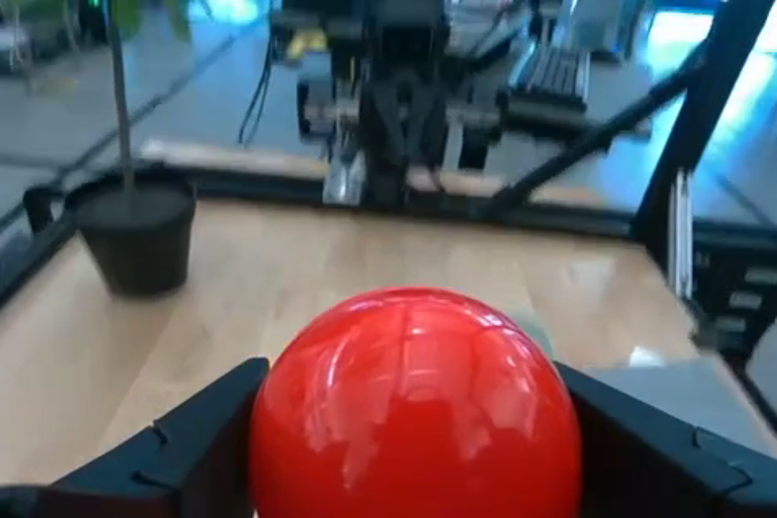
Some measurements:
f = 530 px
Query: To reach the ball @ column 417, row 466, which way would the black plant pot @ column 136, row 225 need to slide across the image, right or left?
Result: right
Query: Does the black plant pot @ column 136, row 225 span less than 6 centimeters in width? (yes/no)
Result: no
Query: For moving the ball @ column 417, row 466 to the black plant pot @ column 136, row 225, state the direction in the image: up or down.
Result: up
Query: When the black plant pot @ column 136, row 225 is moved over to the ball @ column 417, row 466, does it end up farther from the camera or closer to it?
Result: closer
